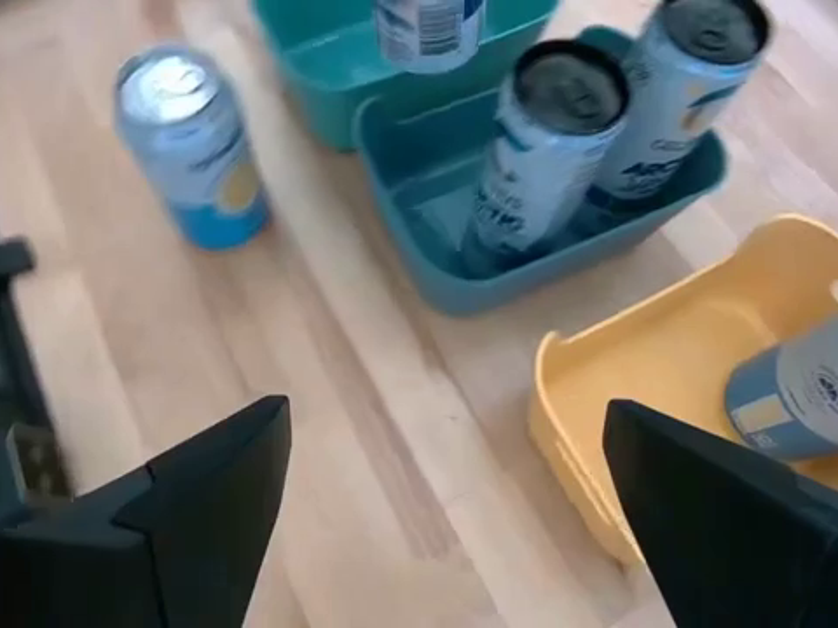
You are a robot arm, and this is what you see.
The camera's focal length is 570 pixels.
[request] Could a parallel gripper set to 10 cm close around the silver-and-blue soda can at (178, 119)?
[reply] Yes.
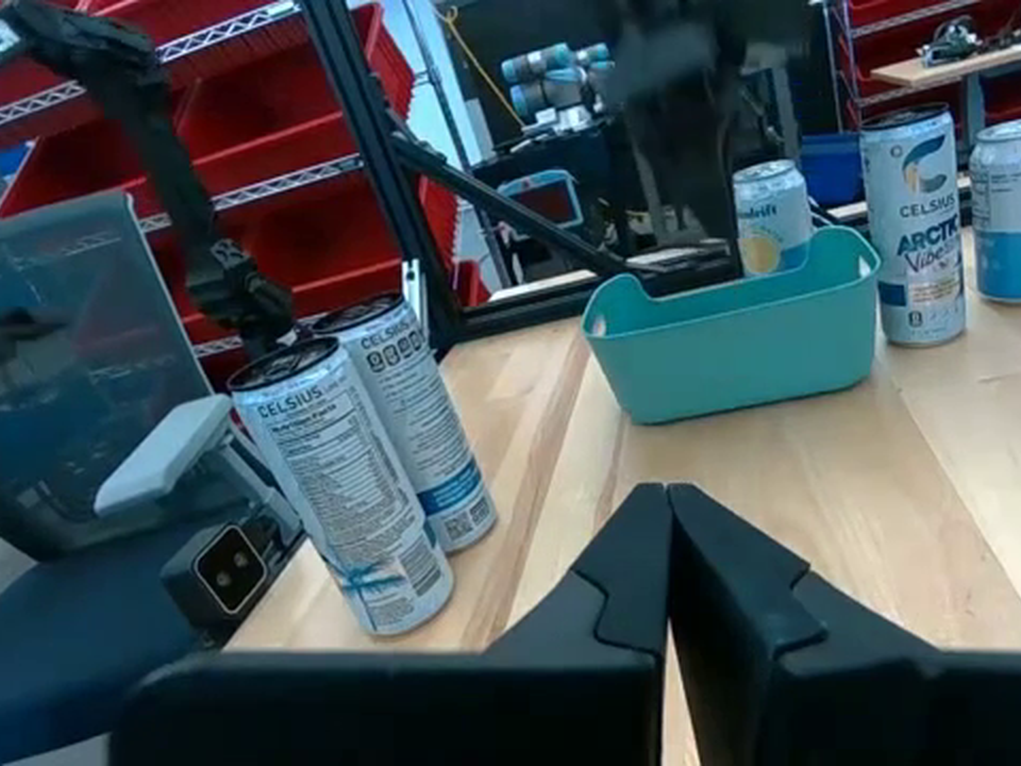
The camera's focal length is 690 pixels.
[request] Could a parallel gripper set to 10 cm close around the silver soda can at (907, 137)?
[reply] Yes.
